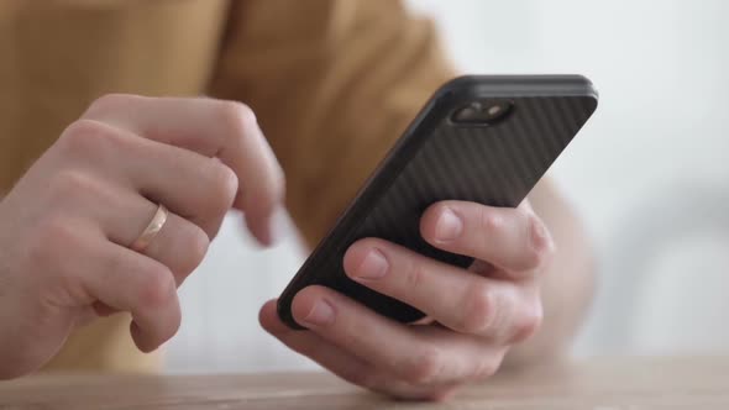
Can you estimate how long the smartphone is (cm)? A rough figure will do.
About 14 centimeters.

